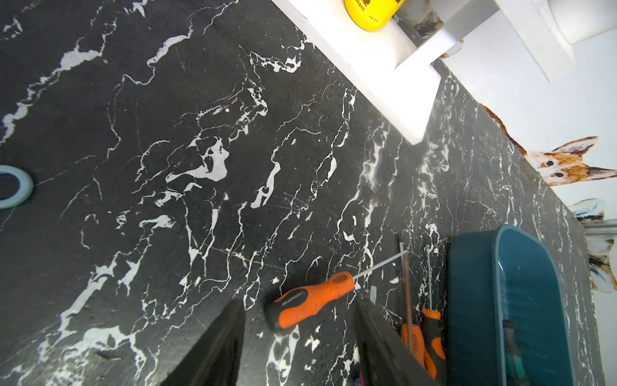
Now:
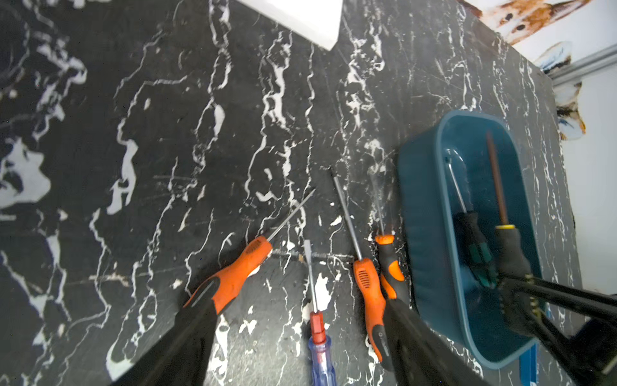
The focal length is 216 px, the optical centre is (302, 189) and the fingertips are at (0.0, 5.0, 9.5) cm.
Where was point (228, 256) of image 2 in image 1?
[314, 274]
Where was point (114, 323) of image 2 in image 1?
[229, 292]
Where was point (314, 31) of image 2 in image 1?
[407, 129]
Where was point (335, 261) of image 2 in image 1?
[387, 316]
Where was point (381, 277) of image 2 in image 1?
[424, 348]
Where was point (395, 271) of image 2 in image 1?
[437, 347]
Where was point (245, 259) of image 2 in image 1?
[330, 286]
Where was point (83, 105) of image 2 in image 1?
[259, 130]
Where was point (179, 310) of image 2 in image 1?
[270, 302]
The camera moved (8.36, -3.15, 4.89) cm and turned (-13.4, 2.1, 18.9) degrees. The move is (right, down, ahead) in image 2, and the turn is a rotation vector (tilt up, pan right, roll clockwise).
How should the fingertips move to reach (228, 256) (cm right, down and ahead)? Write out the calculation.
In image 1: (314, 274)
Lens distortion: small
Without the rotation = (314, 274) rotated by (13.4, -2.1, -18.9) degrees = (323, 214)
Parallax in x = 323 - 228 = 95 px
Pixels from centre = 323 - 302 = 21 px
Depth = (focal length × move right - pixels from centre × move ahead) / parallax = (216 × 8.36 - 21 × 4.89) / 95 = (1805.76 - 102.69) / 95 = 1703.07 / 95 = 17.9 cm
Right of the camera ≈ -6.1 cm
Down from the camera ≈ 5.2 cm
From the fingertips = (right, down, depth) - fingertips = (-6.1, 5.2, 17.9) - (0.0, 5.0, 9.5) = (-6.1, 0.2, 8.4) cm
Between the fingers? no
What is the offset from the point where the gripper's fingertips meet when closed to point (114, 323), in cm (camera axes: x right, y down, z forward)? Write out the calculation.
In image 1: (229, 292)
Lens distortion: small
Without the rotation = (229, 292) rotated by (13.4, -2.1, -18.9) degrees = (254, 254)
Parallax in x = 254 - 114 = 140 px
Pixels from centre = 254 - 302 = -48 px
Depth = (focal length × move right - pixels from centre × move ahead) / parallax = (216 × 8.36 - (-48) × 4.89) / 140 = (1805.76 - (-234.72)) / 140 = 2040.48 / 140 = 14.6 cm
Right of the camera ≈ -12.7 cm
Down from the camera ≈ 8.5 cm
From the fingertips = (right, down, depth) - fingertips = (-12.7, 8.5, 14.6) - (0.0, 5.0, 9.5) = (-12.7, 3.5, 5.1) cm
Between the fingers? no
